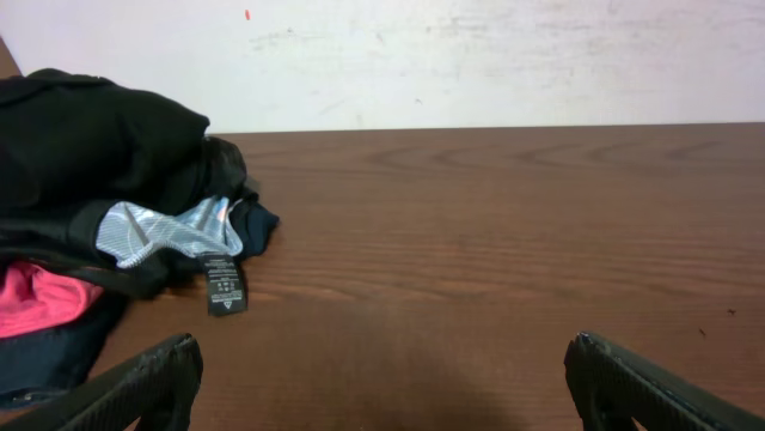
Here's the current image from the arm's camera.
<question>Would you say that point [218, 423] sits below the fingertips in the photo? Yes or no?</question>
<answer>Yes.</answer>
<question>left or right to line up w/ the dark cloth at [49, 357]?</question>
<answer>left</answer>
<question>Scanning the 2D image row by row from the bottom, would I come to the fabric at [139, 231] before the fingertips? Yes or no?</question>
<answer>No.</answer>
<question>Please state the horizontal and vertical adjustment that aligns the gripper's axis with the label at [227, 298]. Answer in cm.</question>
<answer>12.2 left / 11.7 down</answer>
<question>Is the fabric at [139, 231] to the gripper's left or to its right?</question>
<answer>left</answer>
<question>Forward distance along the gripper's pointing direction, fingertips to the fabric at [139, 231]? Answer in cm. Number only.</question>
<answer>17.4</answer>
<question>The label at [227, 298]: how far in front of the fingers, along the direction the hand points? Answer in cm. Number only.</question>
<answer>17.0</answer>
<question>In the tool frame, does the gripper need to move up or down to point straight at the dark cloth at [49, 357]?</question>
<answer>down</answer>
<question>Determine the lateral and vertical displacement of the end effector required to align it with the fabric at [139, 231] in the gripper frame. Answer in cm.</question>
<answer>17.8 left / 6.1 down</answer>
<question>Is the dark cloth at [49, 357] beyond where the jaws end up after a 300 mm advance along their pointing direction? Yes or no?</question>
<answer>No.</answer>
